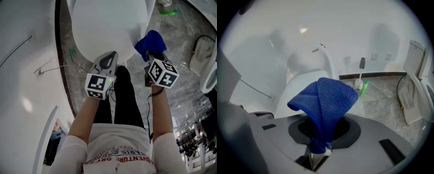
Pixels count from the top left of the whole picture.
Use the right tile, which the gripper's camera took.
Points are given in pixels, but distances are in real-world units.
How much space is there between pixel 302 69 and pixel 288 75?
0.147m

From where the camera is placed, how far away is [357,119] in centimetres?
6.1

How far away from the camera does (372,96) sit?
0.526m

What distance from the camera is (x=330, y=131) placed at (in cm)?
6.7

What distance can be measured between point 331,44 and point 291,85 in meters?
0.577

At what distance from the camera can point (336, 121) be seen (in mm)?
68

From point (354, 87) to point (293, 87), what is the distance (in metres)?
0.750

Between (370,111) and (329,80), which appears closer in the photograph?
(329,80)

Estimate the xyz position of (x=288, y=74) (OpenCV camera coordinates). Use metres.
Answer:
(-0.339, -0.103, 0.392)

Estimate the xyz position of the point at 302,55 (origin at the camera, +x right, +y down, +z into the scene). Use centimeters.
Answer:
(-17.0, -22.0, 32.8)

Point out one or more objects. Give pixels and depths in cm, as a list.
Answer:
- toilet brush holder (359,82): 62.4 cm
- cloth (328,98): 7.6 cm
- lid (301,88): 28.8 cm

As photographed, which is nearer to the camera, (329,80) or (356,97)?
(356,97)

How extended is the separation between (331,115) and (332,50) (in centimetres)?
66.5

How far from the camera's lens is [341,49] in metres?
0.511

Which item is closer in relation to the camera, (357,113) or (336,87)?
(336,87)

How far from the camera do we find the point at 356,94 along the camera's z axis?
0.235 ft

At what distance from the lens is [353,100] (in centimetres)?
7.0

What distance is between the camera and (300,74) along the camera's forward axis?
1.371 feet
